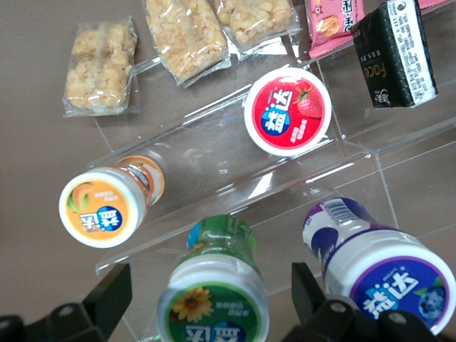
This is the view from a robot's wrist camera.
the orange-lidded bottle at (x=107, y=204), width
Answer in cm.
~5.3 centimetres.
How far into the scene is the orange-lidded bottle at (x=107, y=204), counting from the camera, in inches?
~7.2 inches.
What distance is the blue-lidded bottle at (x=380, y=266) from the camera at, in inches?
~4.8 inches.
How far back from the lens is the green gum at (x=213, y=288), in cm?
~12.5 centimetres.
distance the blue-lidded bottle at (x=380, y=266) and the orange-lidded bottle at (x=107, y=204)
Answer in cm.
~16.3 centimetres.
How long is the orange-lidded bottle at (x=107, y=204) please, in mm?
~91 millimetres.
